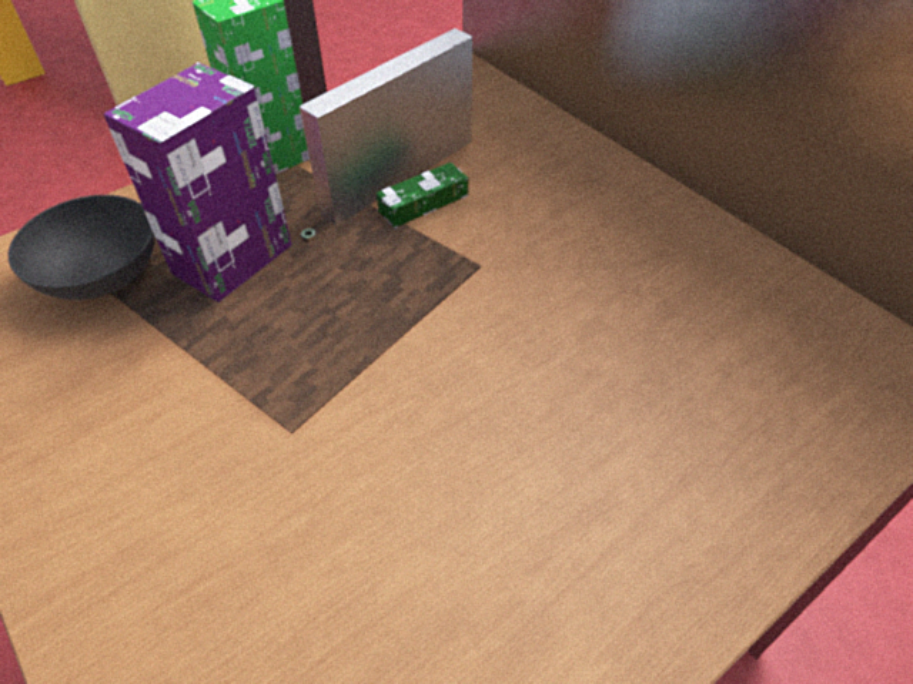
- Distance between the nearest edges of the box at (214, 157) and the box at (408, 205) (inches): 4.8
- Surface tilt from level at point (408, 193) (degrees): 1
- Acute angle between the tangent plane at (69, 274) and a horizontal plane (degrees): 7
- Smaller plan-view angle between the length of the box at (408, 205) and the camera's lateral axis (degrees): 34
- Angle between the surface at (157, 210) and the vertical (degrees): 0
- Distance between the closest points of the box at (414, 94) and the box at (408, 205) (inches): 0.7
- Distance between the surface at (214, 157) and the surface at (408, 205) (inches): 10.1
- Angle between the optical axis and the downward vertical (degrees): 41
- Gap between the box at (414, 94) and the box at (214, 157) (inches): 2.4
